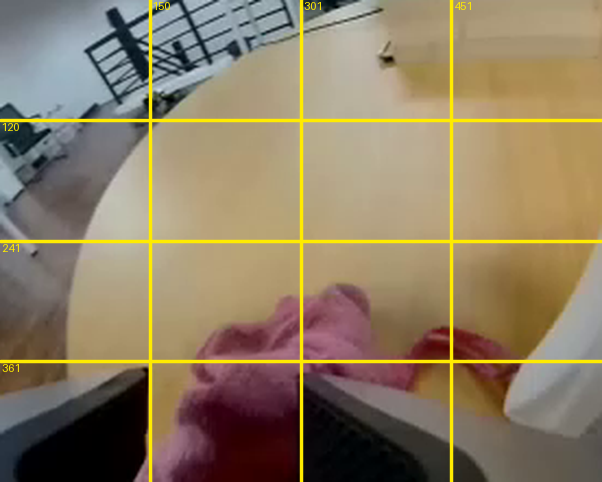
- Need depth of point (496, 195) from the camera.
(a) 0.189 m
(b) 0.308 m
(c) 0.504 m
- a
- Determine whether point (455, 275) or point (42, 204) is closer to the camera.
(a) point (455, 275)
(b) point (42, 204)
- a
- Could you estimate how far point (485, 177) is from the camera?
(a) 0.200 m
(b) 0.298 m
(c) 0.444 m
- a
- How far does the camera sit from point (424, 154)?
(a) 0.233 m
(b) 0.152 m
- a
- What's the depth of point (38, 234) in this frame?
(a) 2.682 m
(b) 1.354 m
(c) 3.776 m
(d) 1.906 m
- d
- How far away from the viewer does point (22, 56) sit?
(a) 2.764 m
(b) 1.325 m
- a
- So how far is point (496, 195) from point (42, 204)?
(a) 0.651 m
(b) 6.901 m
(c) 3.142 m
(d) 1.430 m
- c
